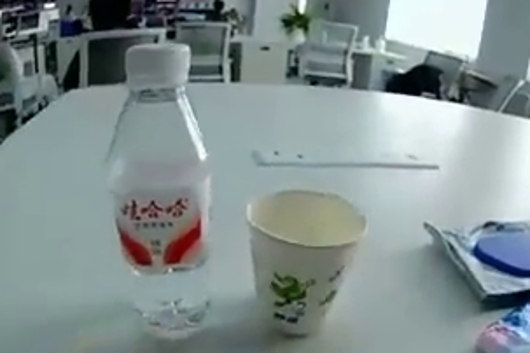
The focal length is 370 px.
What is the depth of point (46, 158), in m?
0.467
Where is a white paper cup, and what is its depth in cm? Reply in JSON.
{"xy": [291, 290], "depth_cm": 21.8}
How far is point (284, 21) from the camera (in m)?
3.313
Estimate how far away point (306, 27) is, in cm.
306.4
